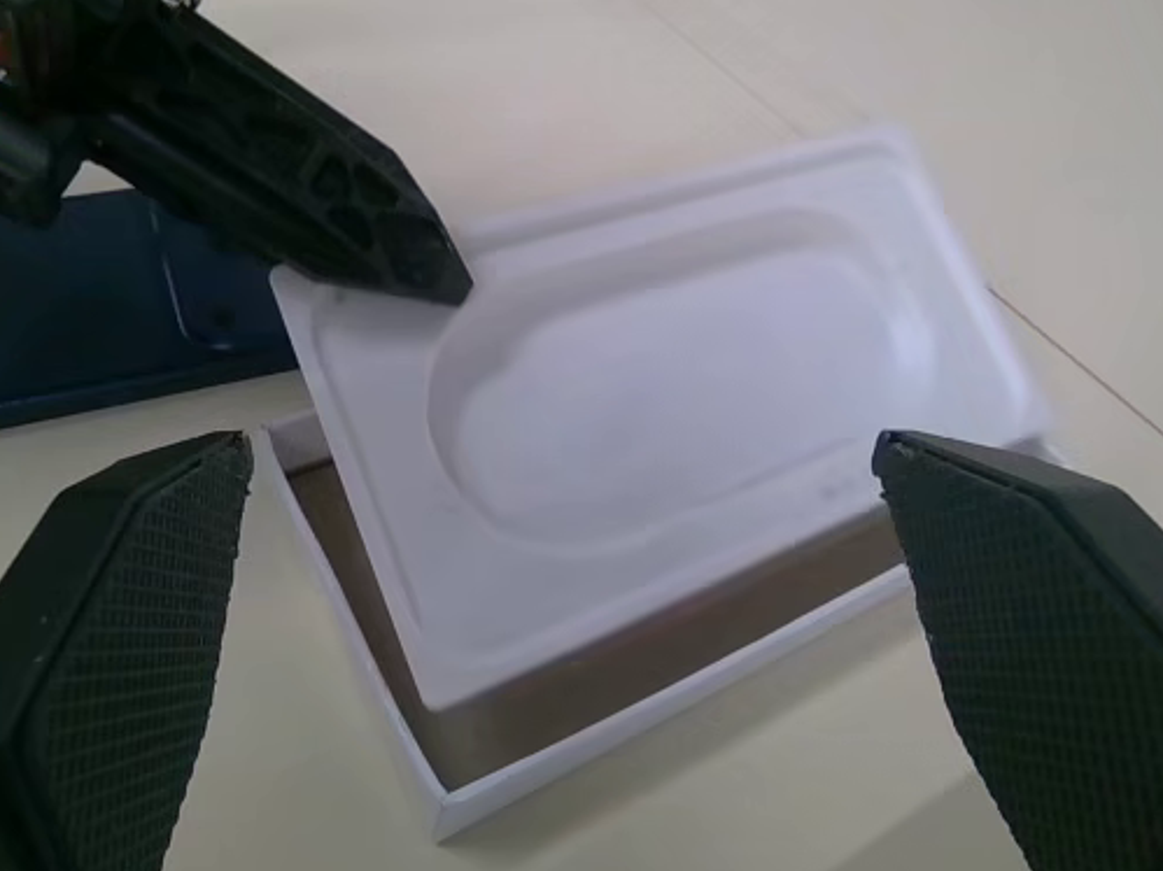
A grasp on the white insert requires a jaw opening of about 8.0 cm.
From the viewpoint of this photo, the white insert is 20.5 cm away.
